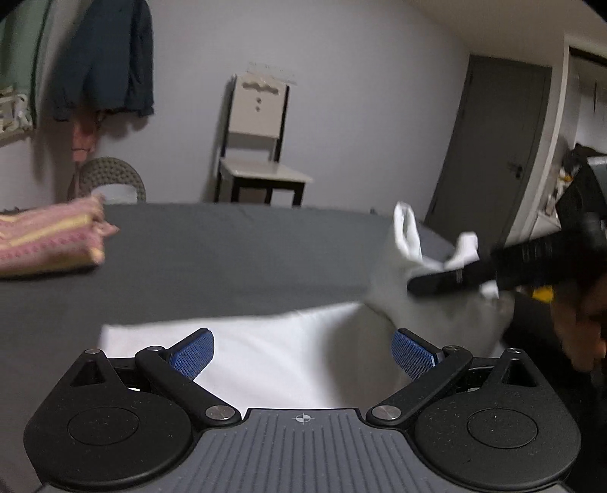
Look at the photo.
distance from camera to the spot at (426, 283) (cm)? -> It's about 20cm away.
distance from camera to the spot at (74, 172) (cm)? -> It's about 113cm away.
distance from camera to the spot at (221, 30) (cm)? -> It's about 116cm away.
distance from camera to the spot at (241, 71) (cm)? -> It's about 136cm away.
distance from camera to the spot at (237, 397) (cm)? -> It's about 23cm away.
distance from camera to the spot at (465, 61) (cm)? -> It's about 193cm away.
